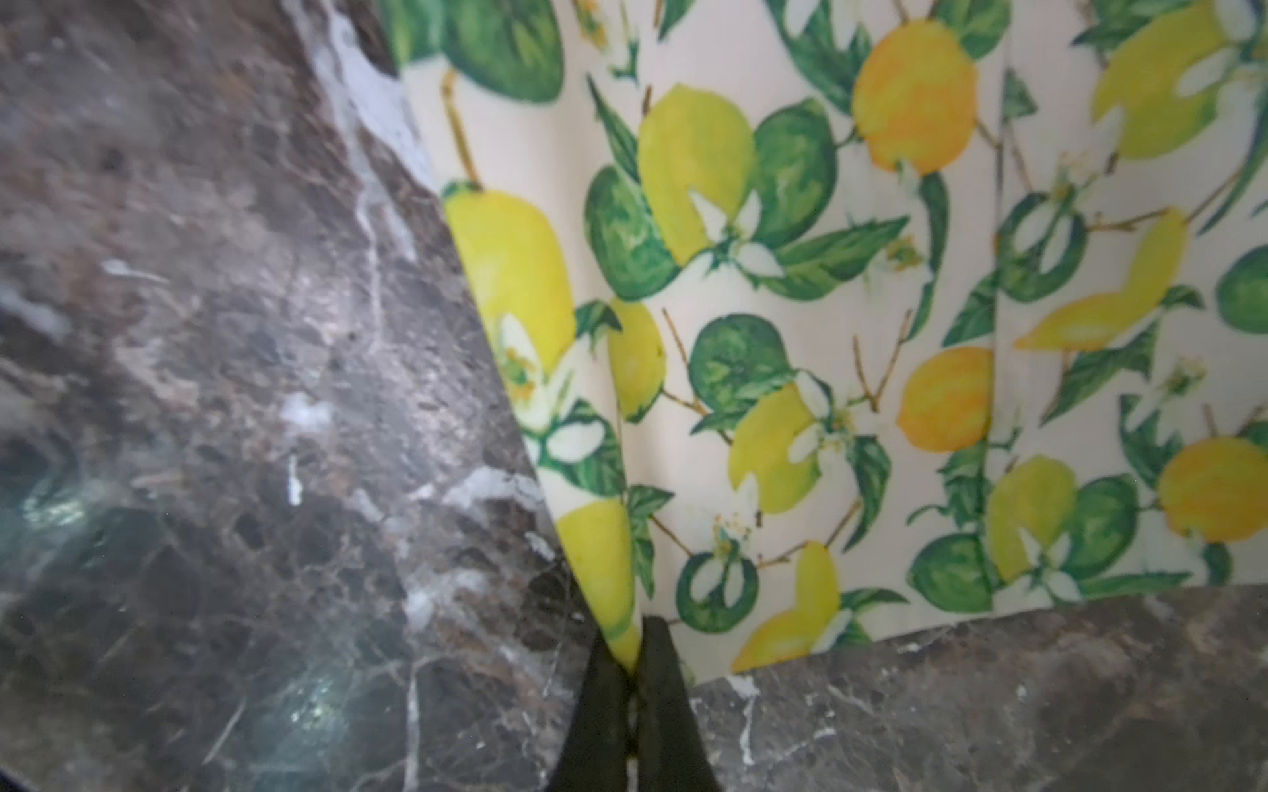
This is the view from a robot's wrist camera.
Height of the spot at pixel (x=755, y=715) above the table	0.0 inches.
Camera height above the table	3.4 inches.
